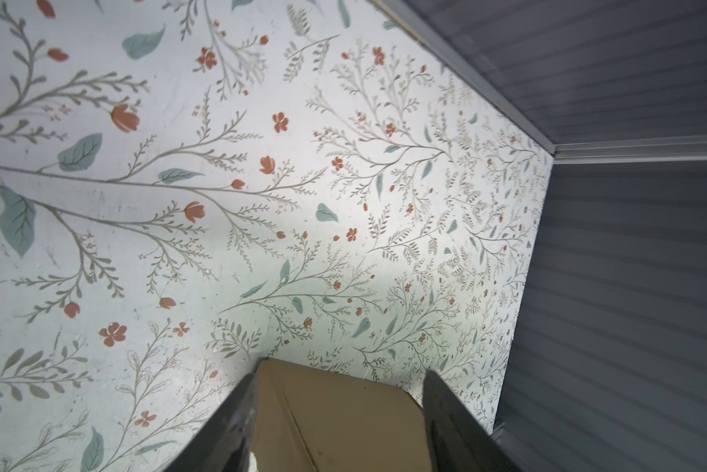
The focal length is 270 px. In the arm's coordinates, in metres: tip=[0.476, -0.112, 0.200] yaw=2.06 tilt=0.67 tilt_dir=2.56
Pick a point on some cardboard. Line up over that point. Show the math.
Cardboard: at (332, 421)
Spot straight below the gripper: (220, 267)
Gap right in the image: about 0.071 m
Gap up in the image: about -0.131 m
Image right, in the arm's axes = (cos(yaw), sin(yaw)) = (cos(2.06), sin(2.06)) = (-0.470, 0.883)
Image up, in the arm's axes = (-sin(yaw), cos(yaw)) = (-0.883, -0.470)
Move = gap right * image right + gap up * image up = 0.071 * (-0.470, 0.883) + (-0.131) * (-0.883, -0.470) = (0.082, 0.124) m
New position = tip + move = (0.476, -0.112) + (0.082, 0.124) = (0.558, 0.012) m
Distance to move = sqrt(0.082^2 + 0.124^2) = 0.149 m
Lined up to begin with (within 0.02 m)? 0.149 >= 0.02, so no
